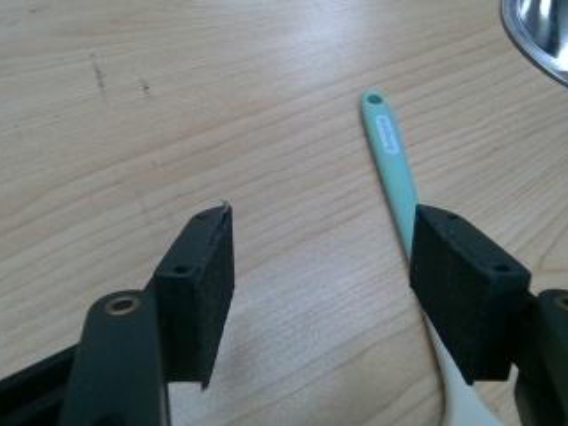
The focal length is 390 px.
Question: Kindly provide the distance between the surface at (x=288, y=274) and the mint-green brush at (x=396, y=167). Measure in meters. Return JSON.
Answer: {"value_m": 0.069}

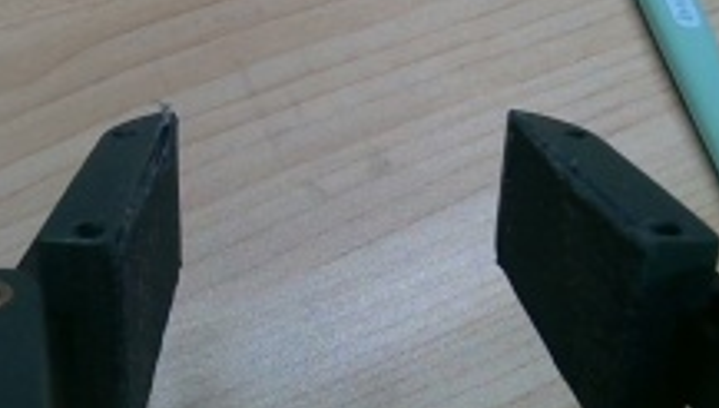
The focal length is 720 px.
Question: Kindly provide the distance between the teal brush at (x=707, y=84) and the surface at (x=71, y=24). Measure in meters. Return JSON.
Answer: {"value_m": 0.159}

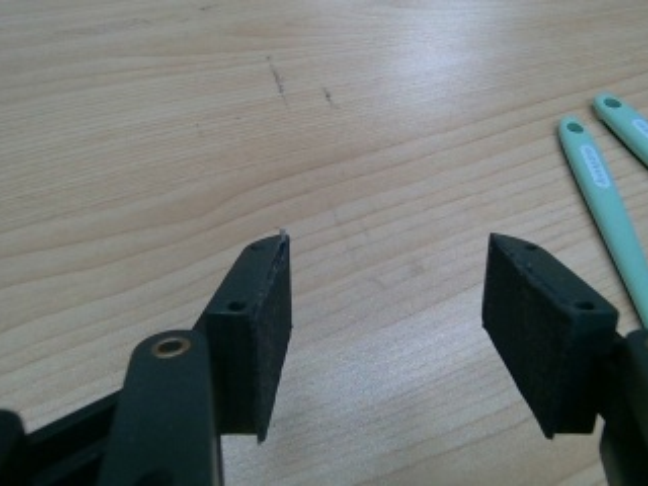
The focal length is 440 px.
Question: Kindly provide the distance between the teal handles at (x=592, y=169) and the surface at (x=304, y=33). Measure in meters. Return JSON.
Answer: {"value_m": 0.163}

